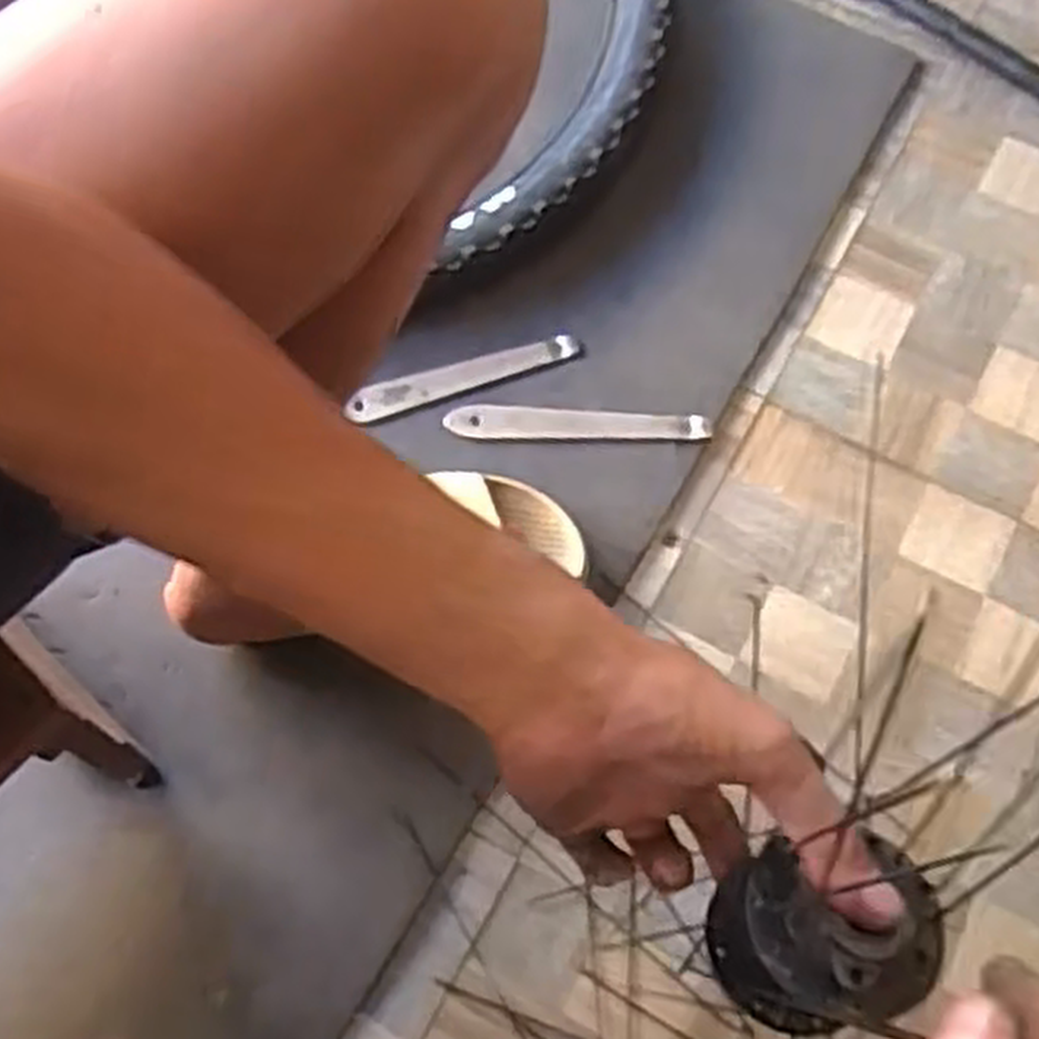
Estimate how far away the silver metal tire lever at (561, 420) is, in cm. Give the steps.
Edge pixels: (442, 422), (710, 422)
Physical span ≈ 20.7 cm
Span in the image = 710 − 442 = 268 px
Focal length ≈ 1140 px
Depth = focal length × physical span / span in the image = 1140 × 20.7 / 268 = 88.1 cm
